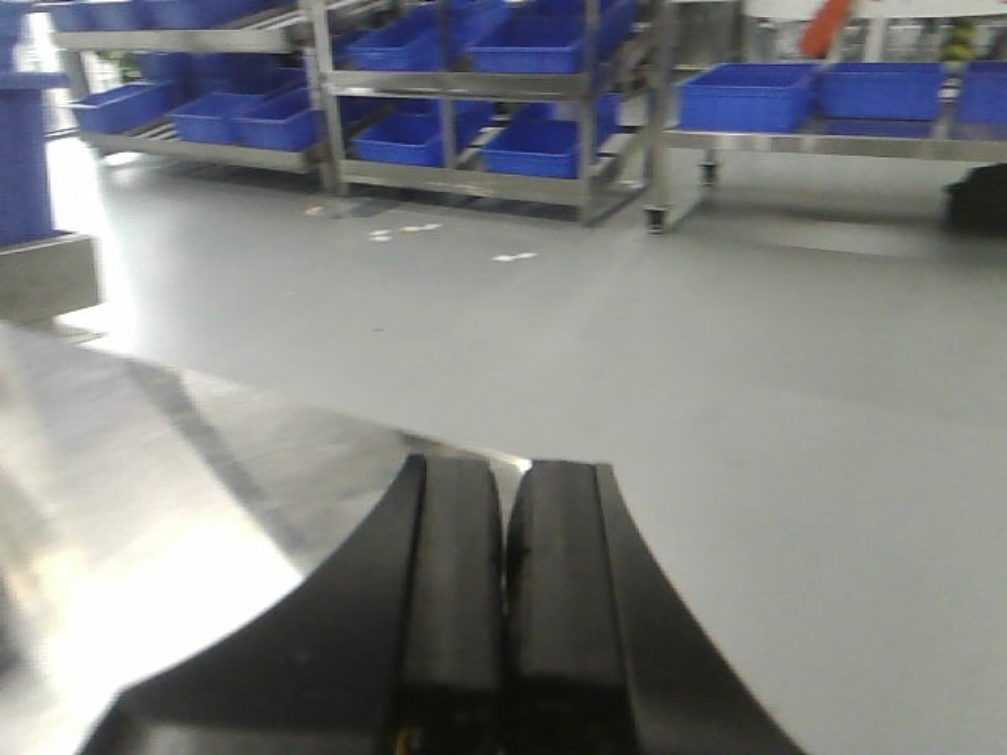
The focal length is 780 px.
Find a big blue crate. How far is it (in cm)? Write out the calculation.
Location: (740, 95)
Edges: (680, 97), (811, 97)
Span in pixels = 811 - 680 = 131 px
True span ≈ 45.4 cm
Depth = focal length × true span / span in pixels = 780 × 45.4 / 131 = 270.3 cm
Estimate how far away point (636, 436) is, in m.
1.748
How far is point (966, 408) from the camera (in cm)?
174.6
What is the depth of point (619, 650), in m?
0.079
